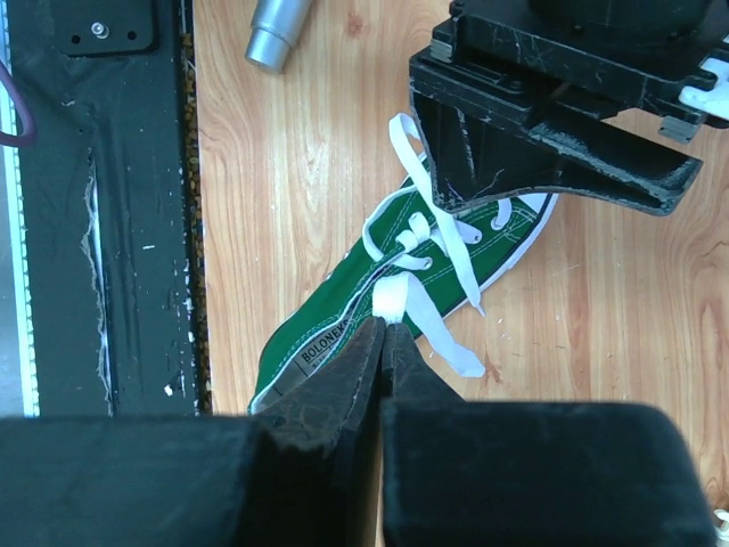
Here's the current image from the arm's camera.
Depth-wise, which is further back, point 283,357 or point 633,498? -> point 283,357
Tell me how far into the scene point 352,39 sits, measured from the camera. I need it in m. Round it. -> 0.34
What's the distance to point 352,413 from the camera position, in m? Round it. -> 0.08
